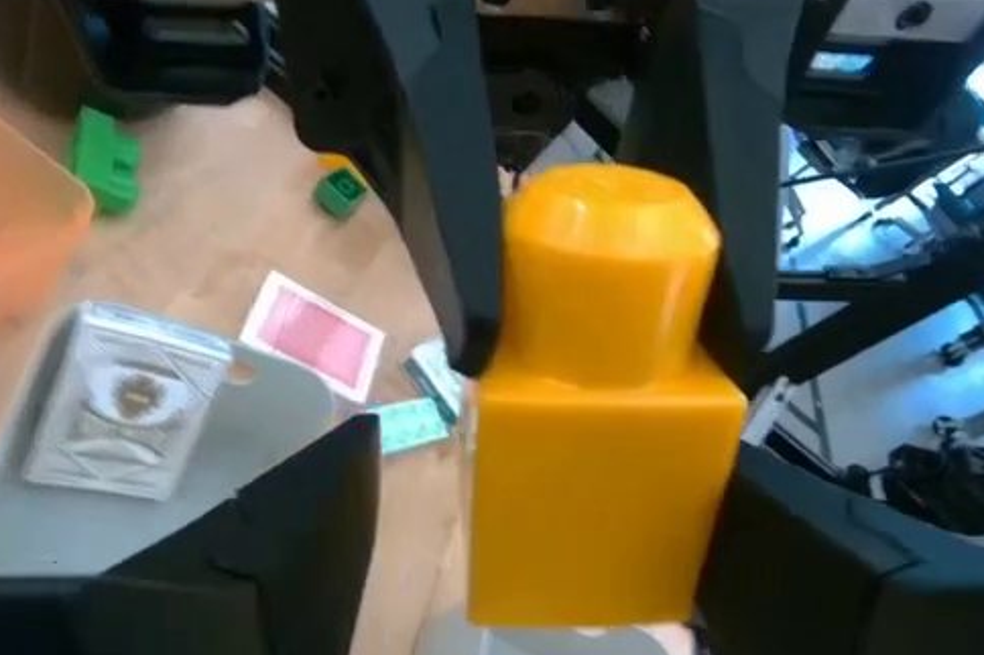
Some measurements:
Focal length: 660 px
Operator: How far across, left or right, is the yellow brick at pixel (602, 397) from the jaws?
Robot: The lateral offset of the yellow brick at pixel (602, 397) from the gripper fingertips is 7 millimetres to the right.
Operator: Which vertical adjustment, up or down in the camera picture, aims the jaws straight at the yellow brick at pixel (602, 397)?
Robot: Aiming the end effector at the yellow brick at pixel (602, 397) requires, in the camera image, a move up.
